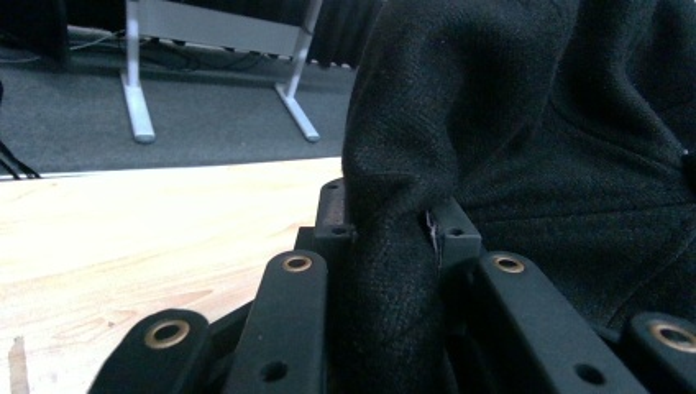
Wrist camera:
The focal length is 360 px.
Which has the larger depth value, the point at (x=156, y=135) or the point at (x=297, y=132)?
Options: the point at (x=297, y=132) | the point at (x=156, y=135)
the point at (x=297, y=132)

Which has the larger depth value, the point at (x=171, y=317) or the point at (x=59, y=276)?
Options: the point at (x=59, y=276) | the point at (x=171, y=317)
the point at (x=59, y=276)

Which has the larger depth value, the point at (x=17, y=196) or the point at (x=212, y=18)?
Options: the point at (x=17, y=196) | the point at (x=212, y=18)
the point at (x=212, y=18)

What is the distance between the point at (x=212, y=18) and the point at (x=297, y=132), measured point to point?
Options: 59.4 cm | 31.5 cm
59.4 cm

Depth to the point at (x=256, y=210), please.
Options: 12.6 cm | 6.4 cm | 24.9 cm | 49.0 cm
49.0 cm

How far is the point at (x=256, y=210) located from the point at (x=171, y=317)?
Options: 44.0 cm | 83.7 cm
44.0 cm

